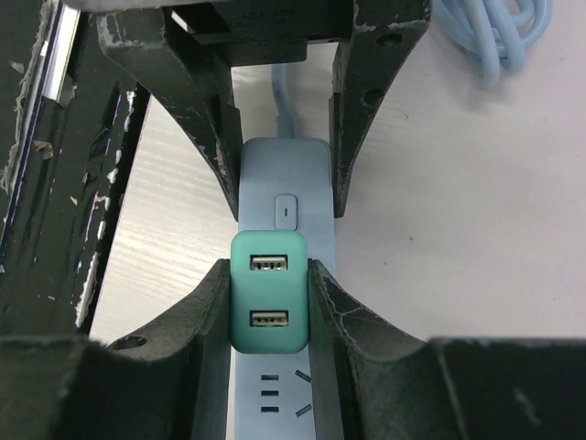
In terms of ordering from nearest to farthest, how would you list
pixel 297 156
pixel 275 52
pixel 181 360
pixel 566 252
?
pixel 181 360 < pixel 275 52 < pixel 297 156 < pixel 566 252

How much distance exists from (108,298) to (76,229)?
0.047 meters

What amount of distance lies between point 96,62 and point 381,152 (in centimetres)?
18.1

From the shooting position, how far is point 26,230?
23.8 cm

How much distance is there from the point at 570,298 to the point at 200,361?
0.234 metres

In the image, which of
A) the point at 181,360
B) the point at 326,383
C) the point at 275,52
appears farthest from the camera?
the point at 275,52

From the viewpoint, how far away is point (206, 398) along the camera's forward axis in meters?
0.079

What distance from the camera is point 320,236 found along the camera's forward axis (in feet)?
0.602

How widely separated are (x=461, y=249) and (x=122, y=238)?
201mm

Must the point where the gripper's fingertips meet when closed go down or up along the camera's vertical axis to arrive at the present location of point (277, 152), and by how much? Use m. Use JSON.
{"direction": "up", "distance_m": 0.050}

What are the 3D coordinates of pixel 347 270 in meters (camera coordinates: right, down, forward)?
(0.031, 0.030, 0.233)

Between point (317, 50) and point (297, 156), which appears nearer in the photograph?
point (297, 156)

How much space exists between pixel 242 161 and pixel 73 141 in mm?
122

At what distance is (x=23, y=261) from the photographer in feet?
0.780

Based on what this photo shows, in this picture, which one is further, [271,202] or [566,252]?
[566,252]

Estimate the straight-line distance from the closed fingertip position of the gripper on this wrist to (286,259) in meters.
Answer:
0.020

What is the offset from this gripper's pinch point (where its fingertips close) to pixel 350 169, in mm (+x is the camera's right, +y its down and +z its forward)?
(34, -40, 28)

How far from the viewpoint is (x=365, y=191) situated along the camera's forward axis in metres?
0.232

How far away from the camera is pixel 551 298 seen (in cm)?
22.9

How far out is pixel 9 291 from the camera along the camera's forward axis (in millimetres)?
237

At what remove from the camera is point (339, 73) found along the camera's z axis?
0.149 meters

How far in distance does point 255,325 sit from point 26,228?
193 millimetres

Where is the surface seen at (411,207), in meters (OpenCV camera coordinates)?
(0.068, -0.007, 0.232)

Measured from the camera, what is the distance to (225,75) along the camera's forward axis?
0.590 feet

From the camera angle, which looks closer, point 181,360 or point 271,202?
point 181,360

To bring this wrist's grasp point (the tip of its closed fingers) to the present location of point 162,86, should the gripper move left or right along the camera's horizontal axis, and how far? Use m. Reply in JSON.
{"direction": "left", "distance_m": 0.036}

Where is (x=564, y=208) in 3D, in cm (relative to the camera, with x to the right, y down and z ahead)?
(15.3, -0.6, 22.9)
